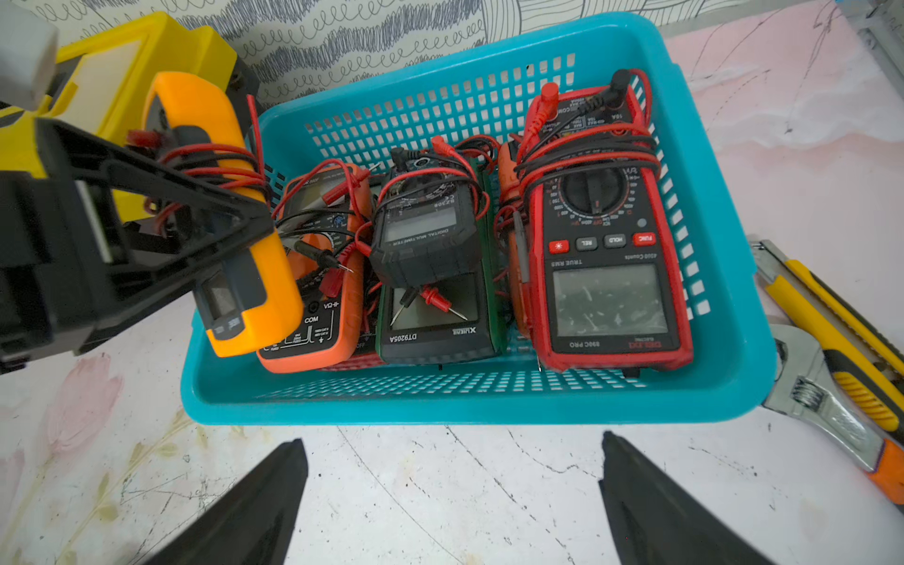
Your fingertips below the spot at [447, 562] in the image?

no

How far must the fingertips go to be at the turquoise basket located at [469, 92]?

0.273 metres

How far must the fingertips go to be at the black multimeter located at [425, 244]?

0.109 metres

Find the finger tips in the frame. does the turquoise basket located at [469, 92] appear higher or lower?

higher

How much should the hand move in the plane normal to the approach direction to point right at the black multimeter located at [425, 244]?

0.014 metres left, then 0.024 metres up

